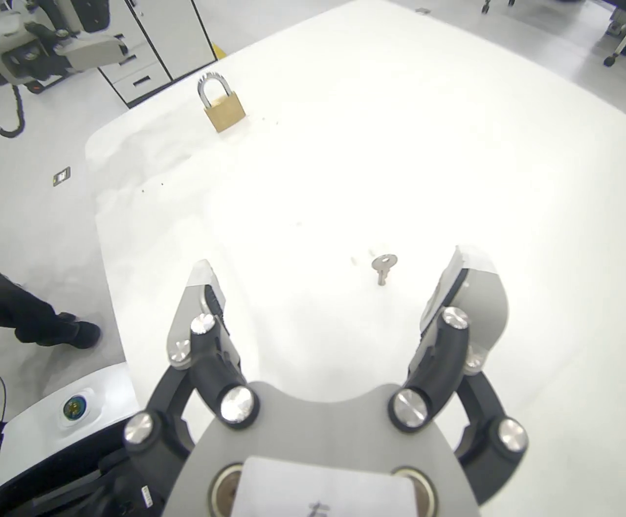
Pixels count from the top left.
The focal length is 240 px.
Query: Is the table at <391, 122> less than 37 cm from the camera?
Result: yes
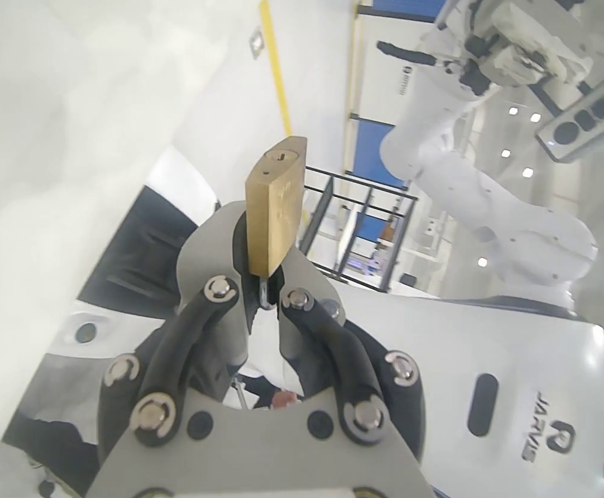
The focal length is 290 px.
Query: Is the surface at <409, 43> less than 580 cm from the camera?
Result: yes
